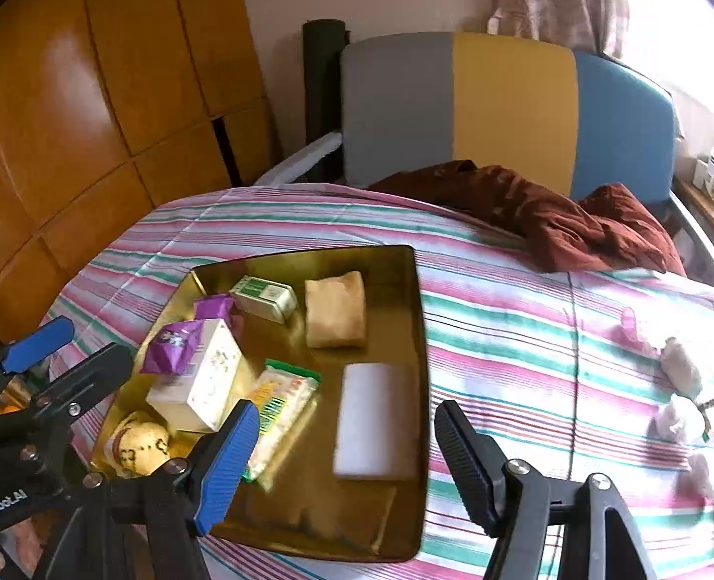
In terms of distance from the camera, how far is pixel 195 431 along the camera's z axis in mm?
232

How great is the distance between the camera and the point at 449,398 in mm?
241

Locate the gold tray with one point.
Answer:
(416,321)

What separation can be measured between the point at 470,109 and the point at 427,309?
759 mm

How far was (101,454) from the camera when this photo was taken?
0.573 feet

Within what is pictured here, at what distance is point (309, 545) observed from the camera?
163 mm

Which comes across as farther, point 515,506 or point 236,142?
point 236,142

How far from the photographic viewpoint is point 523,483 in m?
0.061

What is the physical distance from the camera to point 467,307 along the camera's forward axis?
313 millimetres

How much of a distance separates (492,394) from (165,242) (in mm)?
628

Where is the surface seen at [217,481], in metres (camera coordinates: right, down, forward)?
(-0.040, 0.053, 0.069)

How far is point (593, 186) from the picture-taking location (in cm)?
68.4

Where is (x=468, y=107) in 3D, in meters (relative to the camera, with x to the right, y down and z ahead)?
(0.329, -0.545, 0.758)

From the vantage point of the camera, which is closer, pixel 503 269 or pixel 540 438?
pixel 540 438

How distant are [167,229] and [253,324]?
0.442 metres

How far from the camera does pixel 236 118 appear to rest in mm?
1097

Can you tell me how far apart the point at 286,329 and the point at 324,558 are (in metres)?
0.236

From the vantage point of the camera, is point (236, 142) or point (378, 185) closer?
point (378, 185)
